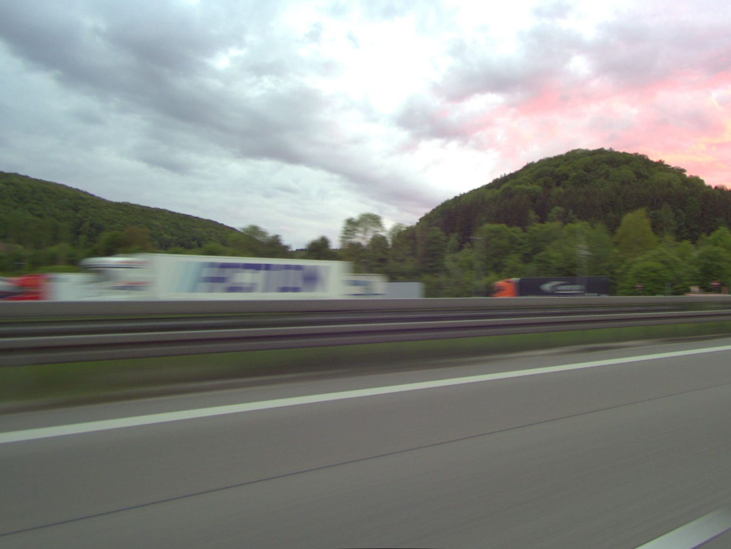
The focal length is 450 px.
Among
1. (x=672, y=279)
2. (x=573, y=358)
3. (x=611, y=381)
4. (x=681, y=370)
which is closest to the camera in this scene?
(x=611, y=381)

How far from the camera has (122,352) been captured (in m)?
5.88

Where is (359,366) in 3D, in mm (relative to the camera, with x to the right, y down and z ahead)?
(-97, 1512, 7703)

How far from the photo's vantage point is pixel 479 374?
276 inches

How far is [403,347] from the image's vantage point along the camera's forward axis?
8.65m

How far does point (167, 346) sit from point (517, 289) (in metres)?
62.9

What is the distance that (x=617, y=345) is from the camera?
399 inches

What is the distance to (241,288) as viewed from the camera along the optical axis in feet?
101

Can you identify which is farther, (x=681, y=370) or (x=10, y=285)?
(x=10, y=285)

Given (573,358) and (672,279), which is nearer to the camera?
(573,358)

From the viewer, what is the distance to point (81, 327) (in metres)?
6.89

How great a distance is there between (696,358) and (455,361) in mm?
4991

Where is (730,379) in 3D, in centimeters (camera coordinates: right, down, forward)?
(580, 159, 680)

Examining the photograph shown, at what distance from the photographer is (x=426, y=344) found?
8522 millimetres

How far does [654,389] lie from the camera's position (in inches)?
236

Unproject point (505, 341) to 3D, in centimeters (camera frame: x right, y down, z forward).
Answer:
(314, 145, 991)

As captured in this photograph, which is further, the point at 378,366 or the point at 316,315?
the point at 316,315

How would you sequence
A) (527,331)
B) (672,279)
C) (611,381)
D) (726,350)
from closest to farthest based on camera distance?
(611,381) < (527,331) < (726,350) < (672,279)

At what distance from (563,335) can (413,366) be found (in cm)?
561

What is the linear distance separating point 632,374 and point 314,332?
17.0 feet

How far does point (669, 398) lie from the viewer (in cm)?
556

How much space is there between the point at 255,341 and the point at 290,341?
545 millimetres

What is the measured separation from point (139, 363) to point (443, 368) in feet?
17.0
